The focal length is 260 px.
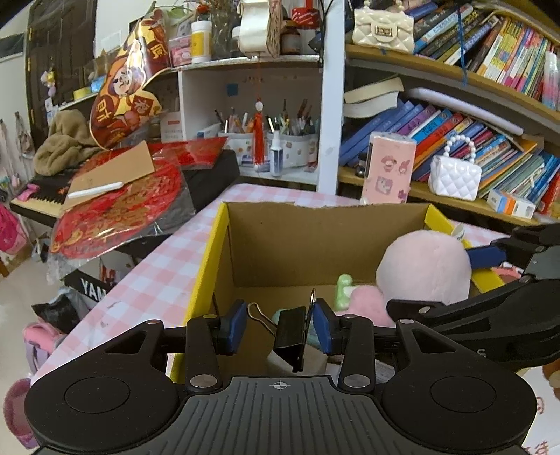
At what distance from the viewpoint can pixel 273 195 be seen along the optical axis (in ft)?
1.826

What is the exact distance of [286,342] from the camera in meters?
0.133

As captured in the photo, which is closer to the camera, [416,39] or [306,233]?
[306,233]

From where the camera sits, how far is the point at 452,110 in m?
0.454

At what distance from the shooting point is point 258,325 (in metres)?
0.276

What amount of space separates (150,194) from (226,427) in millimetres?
518

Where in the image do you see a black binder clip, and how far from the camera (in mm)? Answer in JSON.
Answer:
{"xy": [291, 333], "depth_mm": 138}

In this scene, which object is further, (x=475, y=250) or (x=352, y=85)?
(x=352, y=85)

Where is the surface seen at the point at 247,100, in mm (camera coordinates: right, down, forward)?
(-116, -474, 786)

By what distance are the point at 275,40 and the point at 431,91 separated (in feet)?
1.113

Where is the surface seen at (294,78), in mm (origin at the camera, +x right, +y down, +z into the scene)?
(40, -505, 703)

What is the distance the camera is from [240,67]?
0.694m

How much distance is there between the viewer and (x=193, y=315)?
0.460 feet

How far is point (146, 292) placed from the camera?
1.009 ft

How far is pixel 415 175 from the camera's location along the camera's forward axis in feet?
1.790

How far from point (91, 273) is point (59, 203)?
1.519 feet

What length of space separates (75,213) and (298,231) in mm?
509

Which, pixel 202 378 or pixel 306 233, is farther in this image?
pixel 306 233

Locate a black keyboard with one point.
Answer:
[51,188]
